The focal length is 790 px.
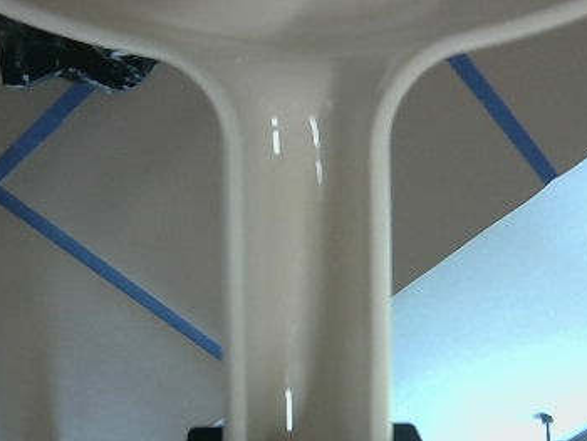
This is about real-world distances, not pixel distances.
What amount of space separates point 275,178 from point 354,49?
30 millimetres

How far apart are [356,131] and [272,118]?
0.053ft

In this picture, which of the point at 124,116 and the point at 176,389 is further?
the point at 176,389

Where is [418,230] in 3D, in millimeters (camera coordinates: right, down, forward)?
(77, 7, 494)

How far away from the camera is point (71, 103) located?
0.414 m

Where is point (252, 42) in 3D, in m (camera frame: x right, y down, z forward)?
(-0.008, -0.035, 0.156)

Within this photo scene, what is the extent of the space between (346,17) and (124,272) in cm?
31.8

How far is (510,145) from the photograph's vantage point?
1.548 ft

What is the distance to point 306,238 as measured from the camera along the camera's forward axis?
151 mm

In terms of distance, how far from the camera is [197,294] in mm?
494

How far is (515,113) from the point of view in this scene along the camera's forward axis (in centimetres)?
46.1

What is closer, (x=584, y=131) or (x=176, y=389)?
(x=584, y=131)

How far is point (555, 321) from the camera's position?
4.945ft

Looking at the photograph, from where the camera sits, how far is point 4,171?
1.407 feet

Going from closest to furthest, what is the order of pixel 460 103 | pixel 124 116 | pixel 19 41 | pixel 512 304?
pixel 19 41 → pixel 124 116 → pixel 460 103 → pixel 512 304

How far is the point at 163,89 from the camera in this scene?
41.9 centimetres

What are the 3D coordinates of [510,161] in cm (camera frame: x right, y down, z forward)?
(12.9, -3.4, 47.8)

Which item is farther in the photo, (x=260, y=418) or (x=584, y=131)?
(x=584, y=131)

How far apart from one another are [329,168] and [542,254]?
1338 millimetres

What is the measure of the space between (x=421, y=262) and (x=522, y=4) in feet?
1.116

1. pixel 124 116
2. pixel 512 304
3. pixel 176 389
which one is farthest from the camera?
pixel 512 304

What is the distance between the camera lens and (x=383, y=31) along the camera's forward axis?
0.179 metres

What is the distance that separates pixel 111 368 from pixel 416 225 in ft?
0.726
